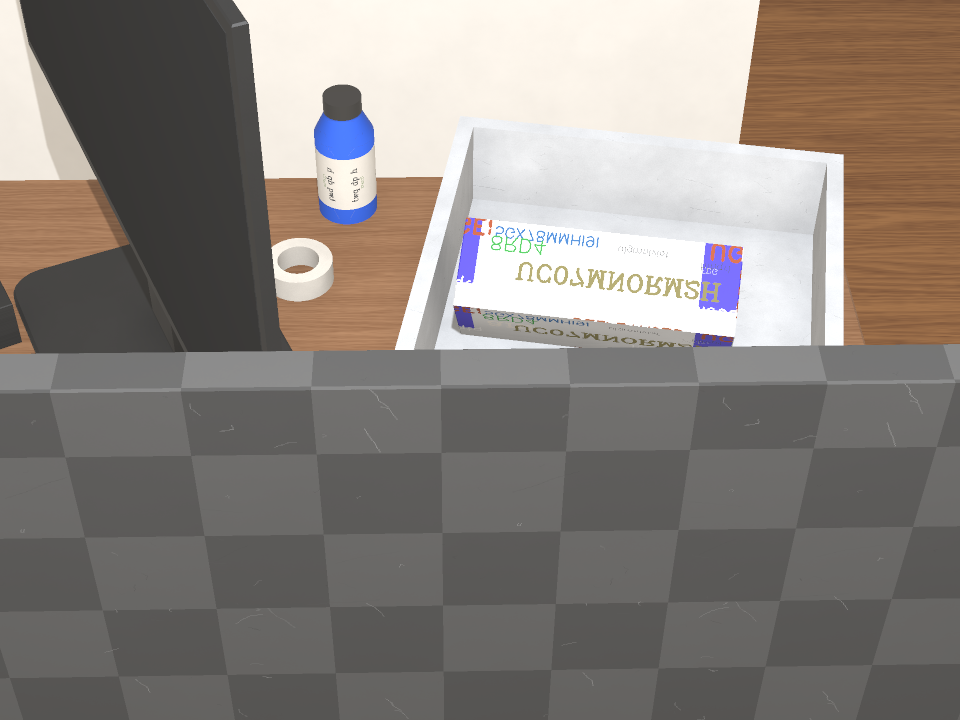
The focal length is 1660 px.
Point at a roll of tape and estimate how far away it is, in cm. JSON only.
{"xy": [302, 281], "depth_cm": 125.6}
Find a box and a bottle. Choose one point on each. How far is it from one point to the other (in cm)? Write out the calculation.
Box: pixel (594, 287), depth ≈ 117.1 cm
Bottle: pixel (345, 157), depth ≈ 128.8 cm
Difference in the image plane ≈ 21.3 cm
Depth difference = 128.8 - 117.1 = 11.7 cm
Total distance = sqrt(difference in the image plane^2 + depth difference^2) = sqrt(21.3^2 + 11.7^2) = 24.3 cm
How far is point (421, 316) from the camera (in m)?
1.147
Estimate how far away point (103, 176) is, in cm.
120.1
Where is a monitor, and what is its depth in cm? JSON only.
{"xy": [159, 179], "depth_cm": 99.6}
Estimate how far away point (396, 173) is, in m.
1.828
